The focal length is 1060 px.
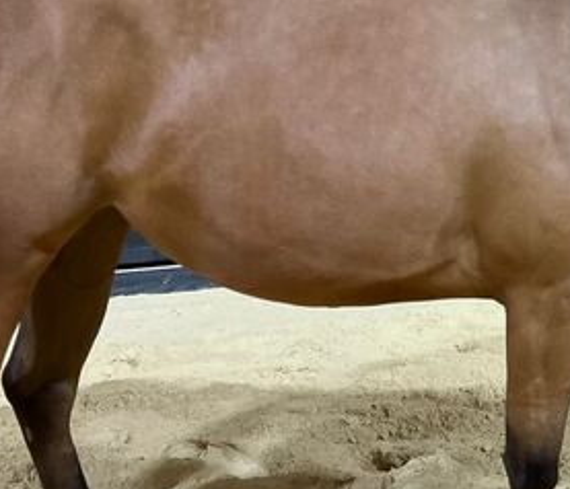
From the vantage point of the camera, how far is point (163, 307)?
4.27 metres

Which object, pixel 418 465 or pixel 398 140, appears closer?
pixel 398 140

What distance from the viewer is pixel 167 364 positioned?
3.56 metres

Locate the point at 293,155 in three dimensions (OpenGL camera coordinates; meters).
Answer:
(0.02, 0.16, -1.89)

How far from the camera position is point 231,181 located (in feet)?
6.33

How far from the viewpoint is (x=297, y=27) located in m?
1.93

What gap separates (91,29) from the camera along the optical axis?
1951 millimetres

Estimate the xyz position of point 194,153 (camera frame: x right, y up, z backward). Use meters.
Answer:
(-0.16, 0.17, -1.94)

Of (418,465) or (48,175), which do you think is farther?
(418,465)

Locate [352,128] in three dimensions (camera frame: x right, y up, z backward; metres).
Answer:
(0.12, 0.21, -1.87)

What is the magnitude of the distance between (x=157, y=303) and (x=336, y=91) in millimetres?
2570

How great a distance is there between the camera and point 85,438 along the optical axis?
298cm

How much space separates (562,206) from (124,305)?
110 inches

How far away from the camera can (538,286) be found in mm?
1844

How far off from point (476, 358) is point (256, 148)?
1727mm

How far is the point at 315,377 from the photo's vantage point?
132 inches

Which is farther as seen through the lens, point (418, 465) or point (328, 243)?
point (418, 465)

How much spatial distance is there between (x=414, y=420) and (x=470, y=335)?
2.40ft

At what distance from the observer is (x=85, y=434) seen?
3006mm

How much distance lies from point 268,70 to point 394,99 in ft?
0.77

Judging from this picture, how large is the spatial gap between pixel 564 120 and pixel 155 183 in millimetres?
749
